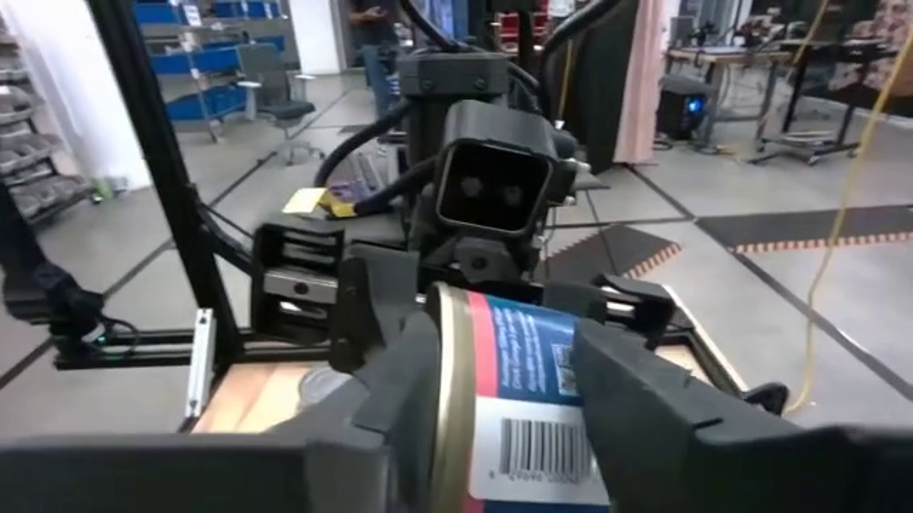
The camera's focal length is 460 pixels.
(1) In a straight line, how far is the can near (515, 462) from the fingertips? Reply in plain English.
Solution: The straight-line distance between the gripper tips and the can near (515, 462) is 2.9 cm.
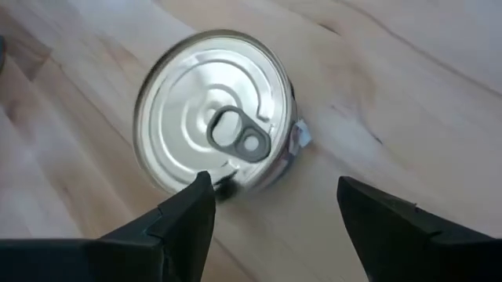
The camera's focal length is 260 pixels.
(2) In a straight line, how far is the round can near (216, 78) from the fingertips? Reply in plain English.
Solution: The straight-line distance between the gripper tips and the round can near (216, 78) is 5.9 cm.
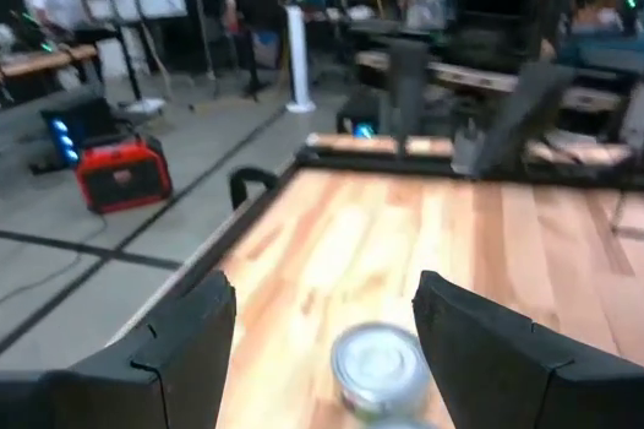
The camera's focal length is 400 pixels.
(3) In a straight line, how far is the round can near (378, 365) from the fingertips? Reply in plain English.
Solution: The straight-line distance between the gripper tips and the round can near (378, 365) is 27.1 cm.
